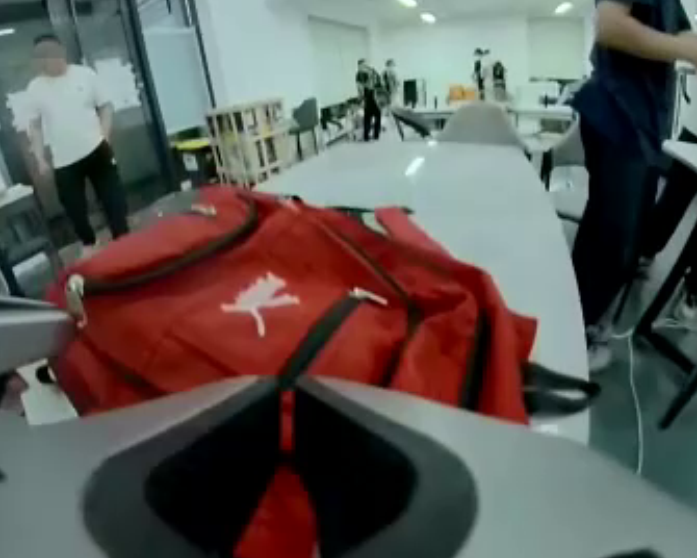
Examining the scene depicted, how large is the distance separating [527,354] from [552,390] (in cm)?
3.6

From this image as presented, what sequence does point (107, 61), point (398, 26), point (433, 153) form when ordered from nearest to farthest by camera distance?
point (433, 153), point (107, 61), point (398, 26)

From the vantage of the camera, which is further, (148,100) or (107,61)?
(148,100)

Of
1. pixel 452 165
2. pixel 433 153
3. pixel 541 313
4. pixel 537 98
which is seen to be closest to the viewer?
pixel 541 313

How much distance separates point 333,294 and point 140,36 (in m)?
3.670

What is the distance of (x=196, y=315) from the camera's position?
232mm

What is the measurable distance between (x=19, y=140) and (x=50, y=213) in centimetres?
71.2

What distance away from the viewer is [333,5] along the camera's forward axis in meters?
3.801

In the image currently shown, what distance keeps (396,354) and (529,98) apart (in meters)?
4.801

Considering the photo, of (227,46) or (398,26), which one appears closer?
(227,46)

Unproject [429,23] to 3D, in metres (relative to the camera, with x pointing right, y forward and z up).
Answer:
(1.511, 4.127, 4.017)

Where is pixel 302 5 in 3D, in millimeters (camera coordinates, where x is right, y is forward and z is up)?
(-519, 3606, 4074)

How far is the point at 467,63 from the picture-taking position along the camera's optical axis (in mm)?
4276

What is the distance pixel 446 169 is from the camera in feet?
2.516

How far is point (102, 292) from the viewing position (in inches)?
8.22

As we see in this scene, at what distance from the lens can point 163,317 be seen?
0.224 metres

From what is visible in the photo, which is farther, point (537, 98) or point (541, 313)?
point (537, 98)

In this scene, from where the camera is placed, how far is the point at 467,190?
0.636 m

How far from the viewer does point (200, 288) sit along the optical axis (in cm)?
26.1

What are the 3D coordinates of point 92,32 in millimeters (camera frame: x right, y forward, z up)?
(-2334, 1747, 2273)

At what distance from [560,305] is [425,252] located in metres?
0.166

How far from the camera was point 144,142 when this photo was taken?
265.8cm

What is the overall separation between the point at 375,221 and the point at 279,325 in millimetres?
339
